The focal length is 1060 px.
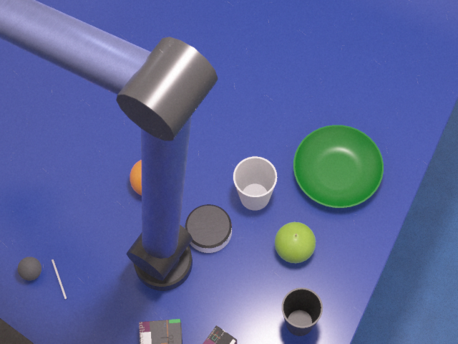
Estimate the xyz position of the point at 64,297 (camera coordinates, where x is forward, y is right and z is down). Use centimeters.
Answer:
(191.1, -29.7, 22.6)

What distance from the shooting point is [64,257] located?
6.380 ft

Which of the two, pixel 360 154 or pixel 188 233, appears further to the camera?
pixel 360 154

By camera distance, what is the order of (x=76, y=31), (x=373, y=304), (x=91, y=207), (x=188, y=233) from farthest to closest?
(x=373, y=304) → (x=91, y=207) → (x=188, y=233) → (x=76, y=31)

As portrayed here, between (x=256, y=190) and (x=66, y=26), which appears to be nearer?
(x=66, y=26)

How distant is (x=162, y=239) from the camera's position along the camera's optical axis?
1688mm

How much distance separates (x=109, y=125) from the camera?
6.715 ft

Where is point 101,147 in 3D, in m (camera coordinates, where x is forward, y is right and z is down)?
(2.030, -0.244, -0.047)

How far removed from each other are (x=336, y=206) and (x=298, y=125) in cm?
19.5

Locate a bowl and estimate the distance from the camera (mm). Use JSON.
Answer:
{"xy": [338, 166], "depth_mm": 2001}

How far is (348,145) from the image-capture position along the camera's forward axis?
79.19 inches

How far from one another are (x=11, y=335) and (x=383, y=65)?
87.7cm

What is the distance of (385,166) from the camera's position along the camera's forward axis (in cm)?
200.4

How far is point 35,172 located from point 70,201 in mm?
91

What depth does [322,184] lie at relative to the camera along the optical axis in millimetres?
1987

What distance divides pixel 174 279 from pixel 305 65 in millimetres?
512

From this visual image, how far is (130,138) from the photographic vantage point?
6.678 feet

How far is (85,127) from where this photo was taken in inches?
80.55
